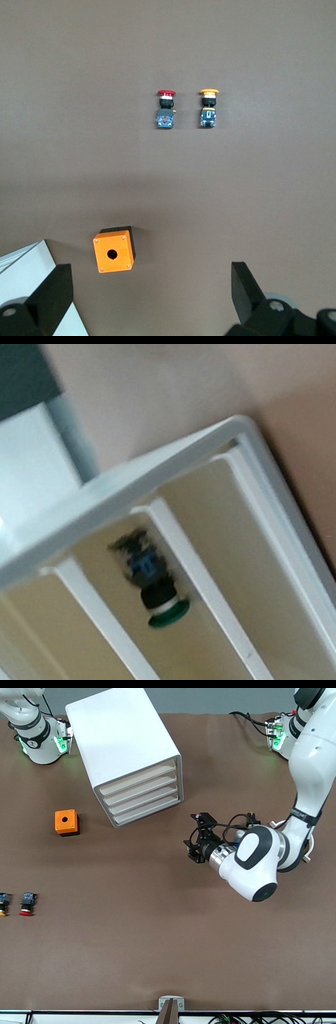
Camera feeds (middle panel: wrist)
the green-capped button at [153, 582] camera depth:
41 cm
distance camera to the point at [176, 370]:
41 cm
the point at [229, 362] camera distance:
34 cm
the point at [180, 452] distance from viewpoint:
33 cm
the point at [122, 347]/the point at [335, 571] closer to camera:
the point at [335, 571]
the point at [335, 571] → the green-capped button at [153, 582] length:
15 cm
